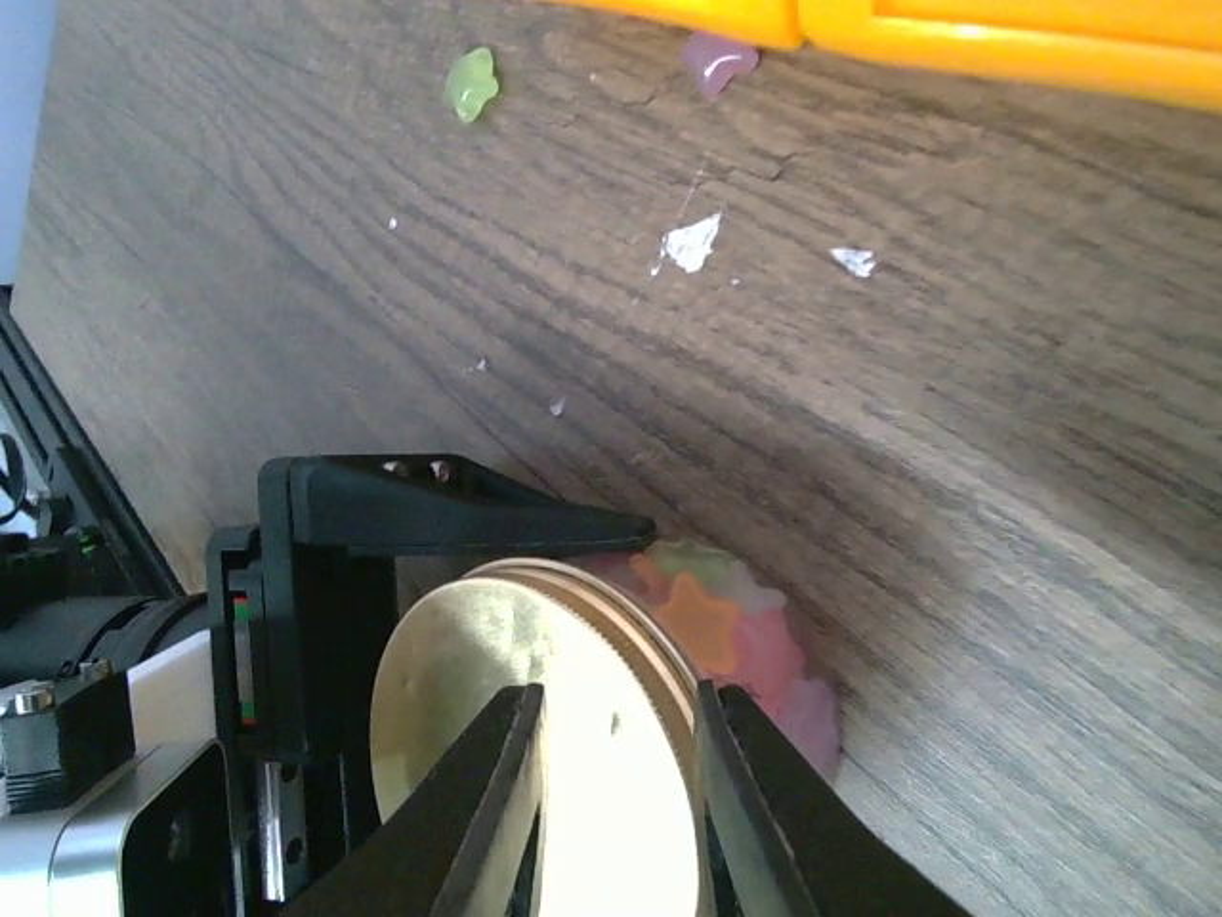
Which one is more in the foreground, the round gold lid or the green candy near [472, 85]? The round gold lid
To pick up the green candy near [472, 85], how wide is it across? 1.8 cm
